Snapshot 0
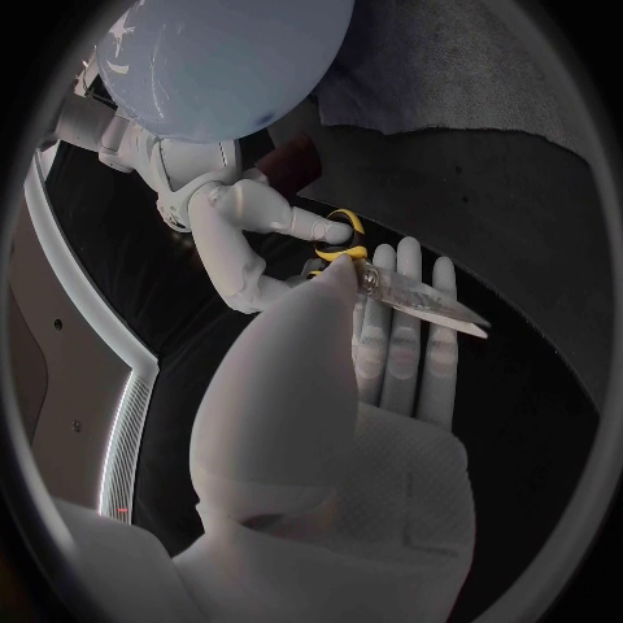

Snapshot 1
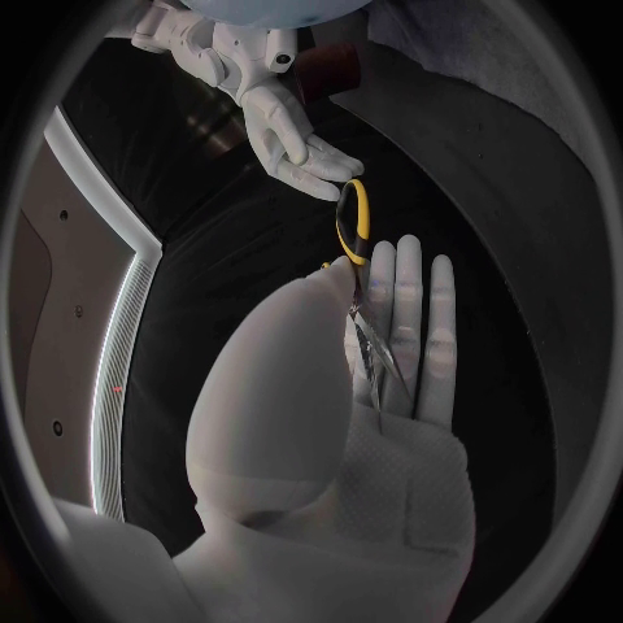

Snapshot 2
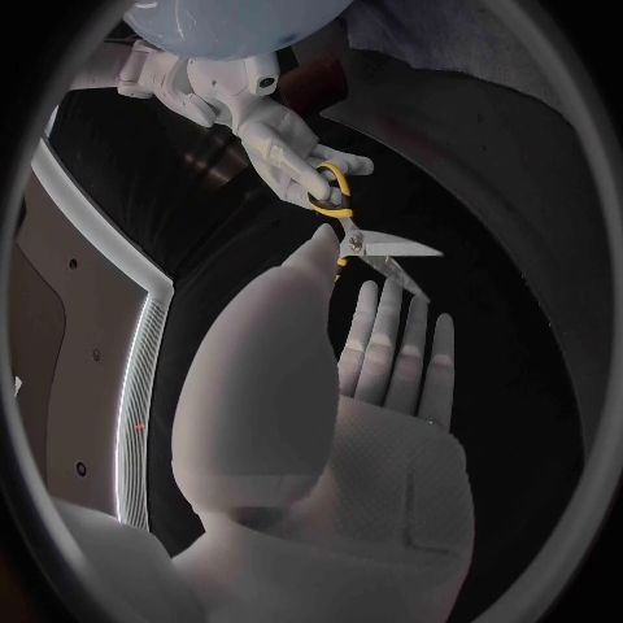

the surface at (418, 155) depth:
6.4 inches
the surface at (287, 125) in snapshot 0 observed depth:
13.3 inches
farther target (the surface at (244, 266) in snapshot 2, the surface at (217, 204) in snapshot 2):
The surface at (217, 204) in snapshot 2
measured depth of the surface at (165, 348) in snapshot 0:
45.2 inches
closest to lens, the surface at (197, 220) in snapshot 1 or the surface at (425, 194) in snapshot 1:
The surface at (425, 194) in snapshot 1
